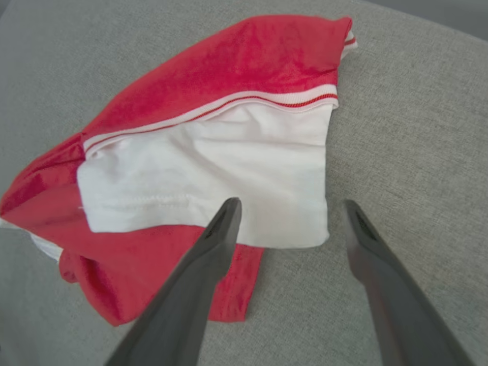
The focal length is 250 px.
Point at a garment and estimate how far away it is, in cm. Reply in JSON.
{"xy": [208, 133], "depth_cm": 15.8}
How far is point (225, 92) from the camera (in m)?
0.165
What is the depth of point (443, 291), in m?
0.137
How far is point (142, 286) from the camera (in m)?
0.161
